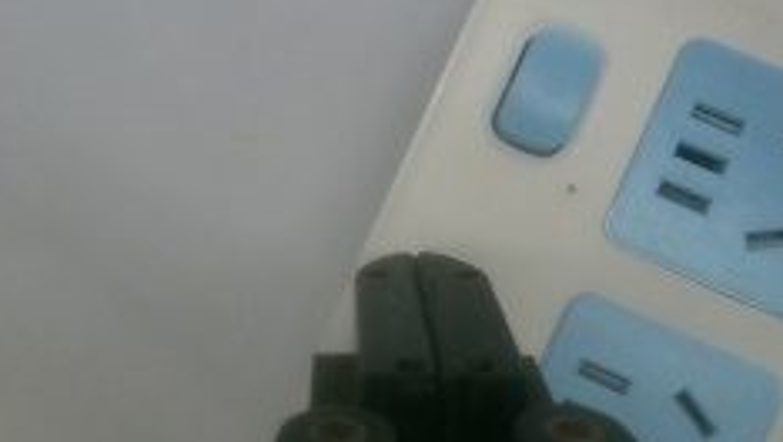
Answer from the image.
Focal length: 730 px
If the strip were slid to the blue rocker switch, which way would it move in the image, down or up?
up
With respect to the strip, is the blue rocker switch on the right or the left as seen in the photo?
left
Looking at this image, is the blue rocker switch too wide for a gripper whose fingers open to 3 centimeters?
no
